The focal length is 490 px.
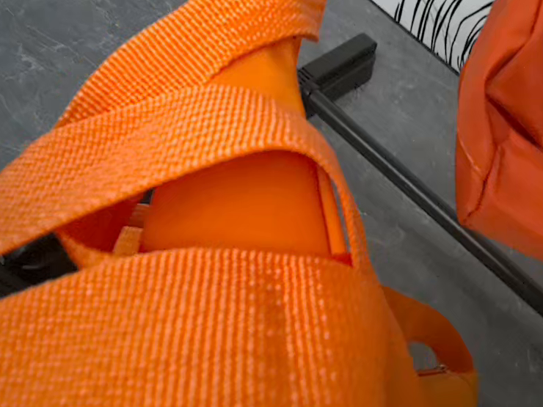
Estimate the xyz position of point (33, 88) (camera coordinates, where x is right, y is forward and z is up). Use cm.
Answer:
(-19.8, 47.7, 9.4)

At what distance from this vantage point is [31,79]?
0.483 metres

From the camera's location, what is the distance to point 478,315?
0.406 meters

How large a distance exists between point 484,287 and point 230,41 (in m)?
0.377

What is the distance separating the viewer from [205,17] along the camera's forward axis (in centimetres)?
12.8

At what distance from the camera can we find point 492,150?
0.581 feet

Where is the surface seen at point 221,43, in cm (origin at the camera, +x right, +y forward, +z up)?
(-1.1, 12.5, 3.7)

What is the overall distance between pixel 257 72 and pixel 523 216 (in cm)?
12.2

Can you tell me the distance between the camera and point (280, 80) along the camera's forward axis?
4.91 inches

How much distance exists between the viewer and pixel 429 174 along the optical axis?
19.14 inches

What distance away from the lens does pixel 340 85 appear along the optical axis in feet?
1.683

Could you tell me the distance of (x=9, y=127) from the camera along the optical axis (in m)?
0.451

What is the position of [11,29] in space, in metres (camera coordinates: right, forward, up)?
(-0.232, 0.511, 0.151)

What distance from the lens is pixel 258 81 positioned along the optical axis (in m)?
0.123
